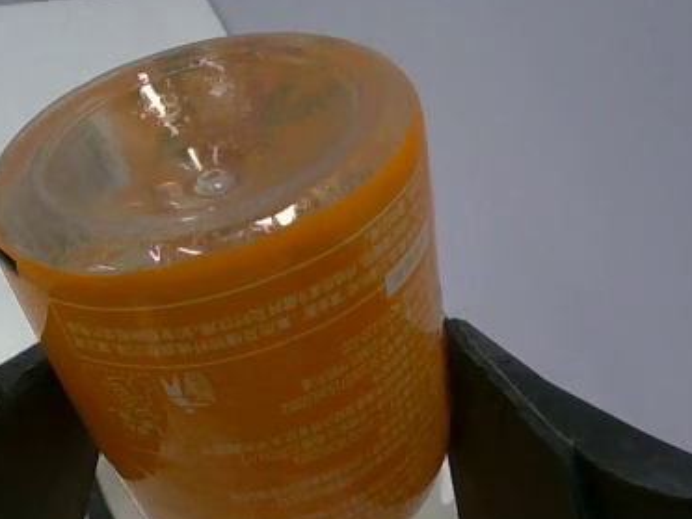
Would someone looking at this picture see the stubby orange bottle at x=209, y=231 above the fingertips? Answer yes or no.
yes

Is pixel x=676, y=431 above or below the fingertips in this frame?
below

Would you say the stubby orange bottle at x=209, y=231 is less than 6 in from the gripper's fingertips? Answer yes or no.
yes

